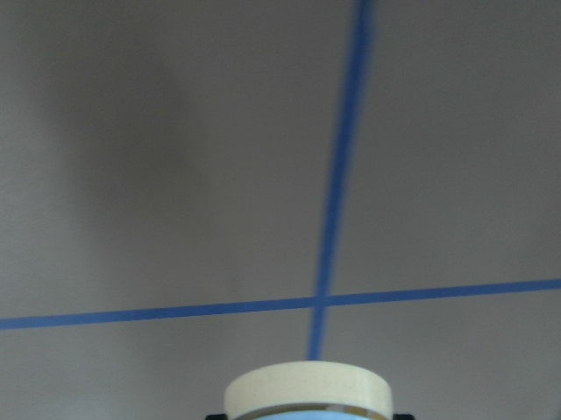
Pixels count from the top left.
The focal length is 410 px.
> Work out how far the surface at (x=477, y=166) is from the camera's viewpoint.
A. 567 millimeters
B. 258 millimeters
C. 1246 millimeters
B
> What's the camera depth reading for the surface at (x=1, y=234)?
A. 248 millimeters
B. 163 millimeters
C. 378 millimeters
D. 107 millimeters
A
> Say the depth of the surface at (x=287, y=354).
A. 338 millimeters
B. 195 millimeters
A
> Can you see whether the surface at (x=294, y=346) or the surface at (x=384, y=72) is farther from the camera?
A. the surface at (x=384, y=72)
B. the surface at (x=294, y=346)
B
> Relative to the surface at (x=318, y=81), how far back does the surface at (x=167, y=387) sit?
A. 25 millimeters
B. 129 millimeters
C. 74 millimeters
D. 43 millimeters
B
